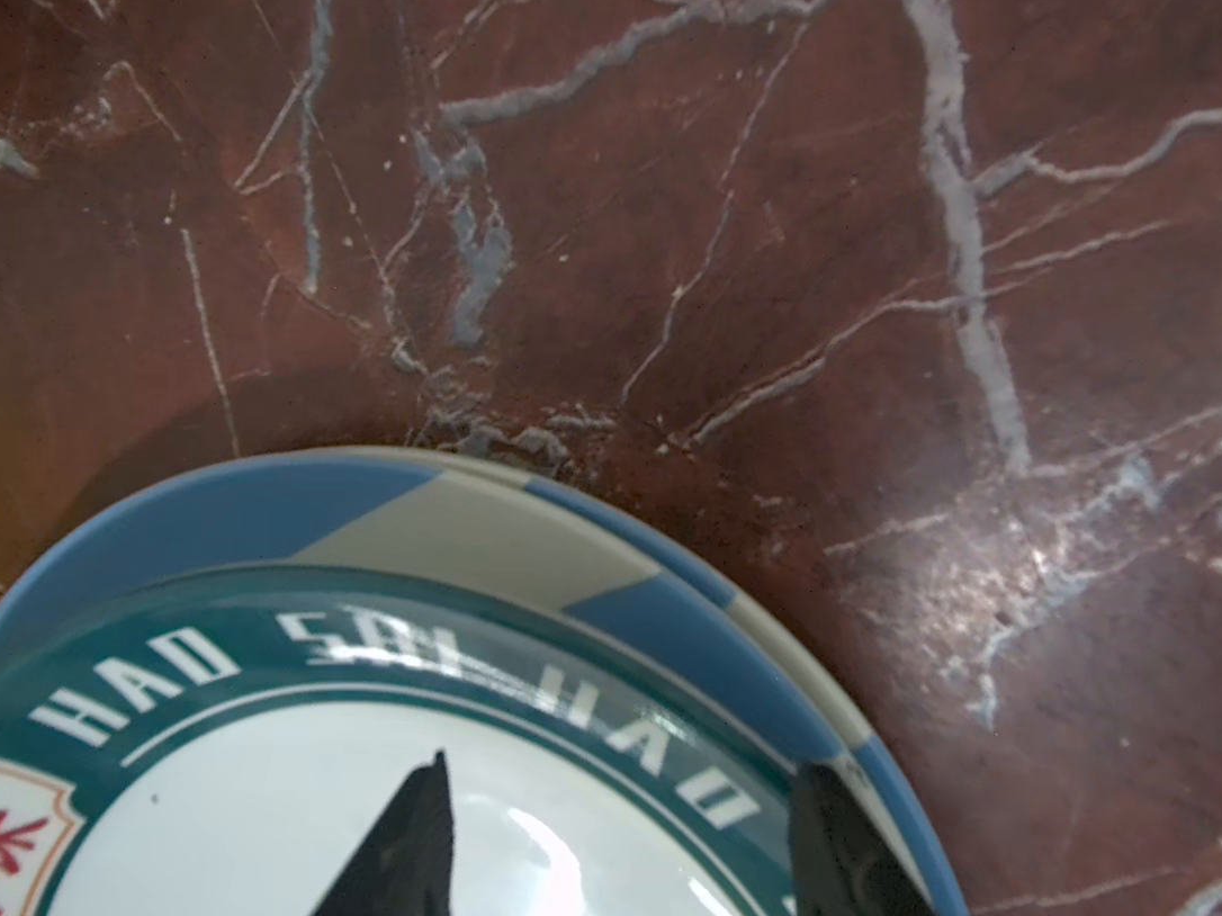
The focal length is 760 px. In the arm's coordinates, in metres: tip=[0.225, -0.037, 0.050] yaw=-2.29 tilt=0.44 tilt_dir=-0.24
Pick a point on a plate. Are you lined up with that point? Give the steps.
Plate: pixel (119, 823)
Spot straight below the gripper: (623, 748)
Offset right in the picture ≈ -0.090 m
Offset up in the picture ≈ -0.026 m
Picture right, in the arm's axes = (cos(yaw), sin(yaw)) = (cos(-2.29), sin(-2.29)) = (-0.659, -0.752)
Picture up, in the arm's axes = (-sin(yaw), cos(yaw)) = (0.752, -0.659)
Move = offset right * picture right + offset up * picture up = -0.090 * (-0.659, -0.752) + (-0.026) * (0.752, -0.659) = (0.040, 0.085) m
Target = tip + move = (0.225, -0.037) + (0.040, 0.085) = (0.265, 0.048) m
Length of the move = sqrt(0.040^2 + 0.085^2) = 0.094 m
Lined up (within 0.02 m)? 0.094 >= 0.02, so no
